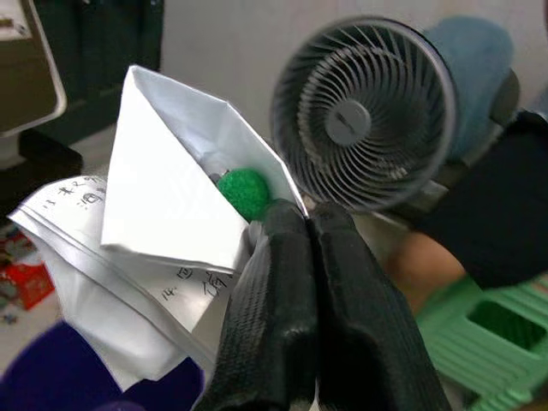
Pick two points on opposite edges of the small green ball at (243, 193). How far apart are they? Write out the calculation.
Physical size ≈ 1.4 cm
Edges: (232, 204), (263, 176)
Apparent size = √((263 − 232)² + (204 − 176)²) = 42 px
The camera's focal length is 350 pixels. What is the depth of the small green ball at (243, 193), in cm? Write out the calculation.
Distance from the camera = focal length × physical size ÷ apparent size = 350 × 1.4 ÷ 42 = 11.7 cm
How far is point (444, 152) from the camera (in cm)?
43.0
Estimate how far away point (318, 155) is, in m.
0.52
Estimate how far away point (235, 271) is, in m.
0.09
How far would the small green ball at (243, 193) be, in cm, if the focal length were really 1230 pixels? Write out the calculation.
Distance from the camera = focal length × physical size ÷ apparent size = 1230 × 1.4 ÷ 42 = 41.0 cm
